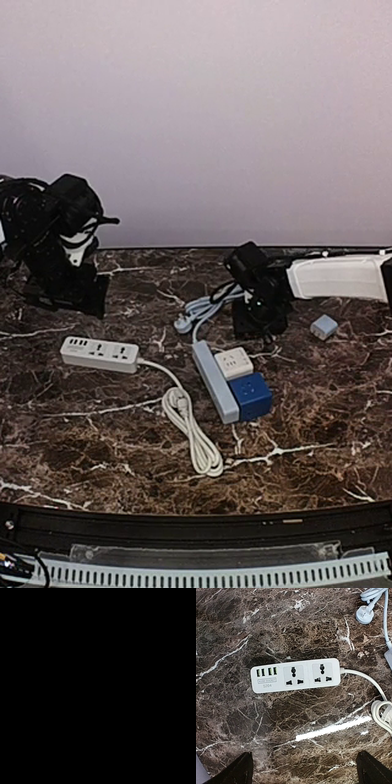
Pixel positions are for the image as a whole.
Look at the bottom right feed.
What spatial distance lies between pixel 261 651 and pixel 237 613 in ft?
0.346

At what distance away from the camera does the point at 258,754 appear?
300mm

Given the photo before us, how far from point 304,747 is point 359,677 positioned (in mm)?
189

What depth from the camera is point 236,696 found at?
0.285 metres

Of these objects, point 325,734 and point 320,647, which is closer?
point 320,647

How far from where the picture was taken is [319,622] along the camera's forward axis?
25.3cm

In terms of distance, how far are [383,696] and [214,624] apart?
40.6 cm

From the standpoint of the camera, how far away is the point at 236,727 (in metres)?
0.295

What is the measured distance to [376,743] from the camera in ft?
0.904

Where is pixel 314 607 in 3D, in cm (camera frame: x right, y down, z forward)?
(3.9, -15.9, 24.9)

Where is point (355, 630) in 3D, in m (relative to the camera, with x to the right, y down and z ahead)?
(0.123, -0.112, 0.249)

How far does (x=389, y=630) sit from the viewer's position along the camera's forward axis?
24.1 cm

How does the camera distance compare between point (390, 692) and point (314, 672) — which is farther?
point (390, 692)

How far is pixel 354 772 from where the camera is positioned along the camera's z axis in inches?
11.39

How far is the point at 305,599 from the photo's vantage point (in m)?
0.249

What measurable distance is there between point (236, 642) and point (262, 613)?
8.0 centimetres

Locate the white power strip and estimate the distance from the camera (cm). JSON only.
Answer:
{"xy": [295, 674], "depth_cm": 24.0}

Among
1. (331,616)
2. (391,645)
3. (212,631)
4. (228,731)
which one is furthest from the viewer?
(228,731)
